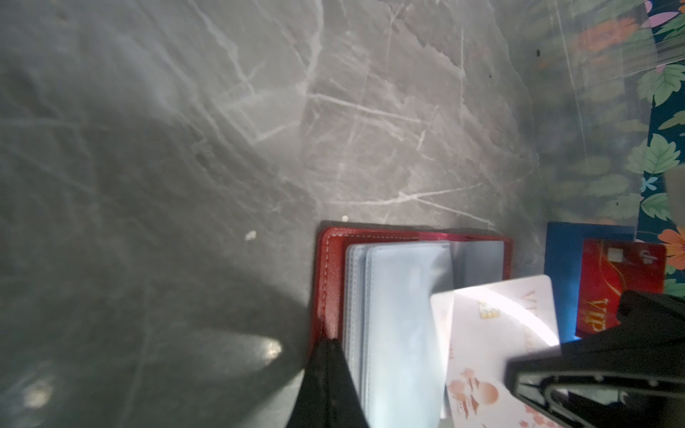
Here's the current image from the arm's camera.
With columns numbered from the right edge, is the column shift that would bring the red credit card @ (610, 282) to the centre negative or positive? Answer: Positive
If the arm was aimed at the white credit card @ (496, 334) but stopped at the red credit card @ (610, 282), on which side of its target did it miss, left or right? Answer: Right
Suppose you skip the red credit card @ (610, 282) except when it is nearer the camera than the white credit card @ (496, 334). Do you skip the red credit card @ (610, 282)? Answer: Yes
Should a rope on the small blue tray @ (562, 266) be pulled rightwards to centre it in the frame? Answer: No
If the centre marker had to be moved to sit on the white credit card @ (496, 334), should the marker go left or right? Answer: Right
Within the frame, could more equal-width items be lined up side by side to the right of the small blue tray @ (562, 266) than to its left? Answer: No
